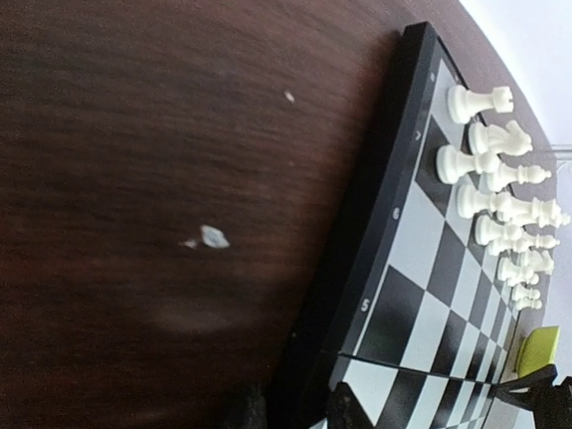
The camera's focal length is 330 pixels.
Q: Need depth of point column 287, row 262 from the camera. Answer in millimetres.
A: 100 millimetres from the camera.
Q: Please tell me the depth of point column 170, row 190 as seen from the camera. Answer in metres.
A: Somewhere near 0.077 metres.
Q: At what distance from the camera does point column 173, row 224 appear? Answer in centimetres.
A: Close to 7.8 centimetres.
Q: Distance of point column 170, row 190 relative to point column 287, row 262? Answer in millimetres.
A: Roughly 42 millimetres in a straight line.
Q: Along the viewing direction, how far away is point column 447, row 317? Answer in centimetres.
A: Roughly 14.3 centimetres from the viewpoint.
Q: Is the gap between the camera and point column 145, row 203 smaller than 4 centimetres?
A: No.
